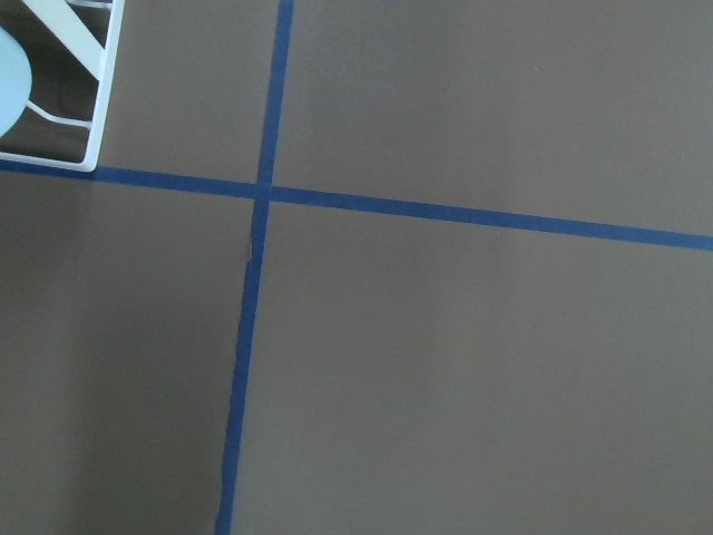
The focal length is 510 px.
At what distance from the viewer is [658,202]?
0.35 m

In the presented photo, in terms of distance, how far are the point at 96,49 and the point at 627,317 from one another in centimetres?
37.7

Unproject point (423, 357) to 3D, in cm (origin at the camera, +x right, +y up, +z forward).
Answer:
(4.3, -5.9, 33.3)

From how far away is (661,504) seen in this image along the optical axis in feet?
1.11

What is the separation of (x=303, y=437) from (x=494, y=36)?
11.64 inches

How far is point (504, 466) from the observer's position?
0.33m

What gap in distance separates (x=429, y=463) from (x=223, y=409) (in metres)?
0.14

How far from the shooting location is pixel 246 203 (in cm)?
33.1

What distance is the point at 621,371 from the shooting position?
343 millimetres

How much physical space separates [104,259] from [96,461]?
12.4 cm

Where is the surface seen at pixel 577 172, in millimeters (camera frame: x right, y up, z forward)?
(150, 64, 351)

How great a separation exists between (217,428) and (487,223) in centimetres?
21.7

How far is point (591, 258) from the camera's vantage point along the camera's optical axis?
0.35m

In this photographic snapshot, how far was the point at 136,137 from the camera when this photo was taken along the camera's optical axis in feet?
1.07

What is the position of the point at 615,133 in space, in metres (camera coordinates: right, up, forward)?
(0.178, 0.091, 0.355)

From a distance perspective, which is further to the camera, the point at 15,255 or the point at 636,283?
the point at 636,283

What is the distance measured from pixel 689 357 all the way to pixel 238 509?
31.2 centimetres

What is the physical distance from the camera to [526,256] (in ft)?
1.13

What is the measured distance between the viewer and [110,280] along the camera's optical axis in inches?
12.63

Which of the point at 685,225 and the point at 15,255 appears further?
the point at 685,225

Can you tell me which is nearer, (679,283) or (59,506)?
(59,506)
